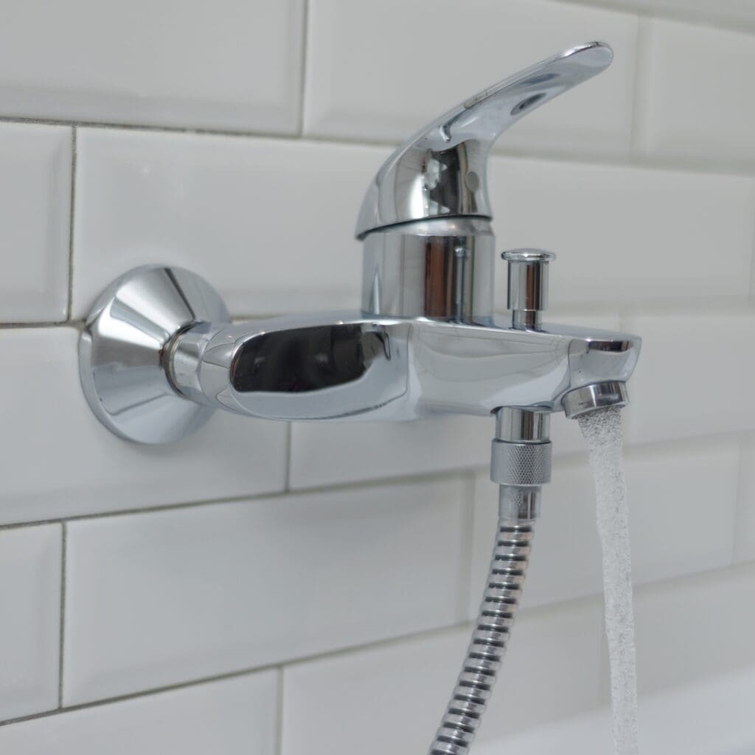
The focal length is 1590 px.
What depth does the camera see the hose connector nut at 520,464 at? In inches, please.
24.1 inches

What's nearer the camera in this picture, the spot at pixel 733,297 or the spot at pixel 154,301?
the spot at pixel 154,301

Is the curved lever handle at 467,144 more in the foreground than the spot at pixel 316,303?
yep

Along the viewing direction, how far away is the faucet base plate at 144,352? In inches, please.
24.8 inches

What's the distance to the spot at pixel 415,34 from the camera position? In inches, please.
27.9 inches

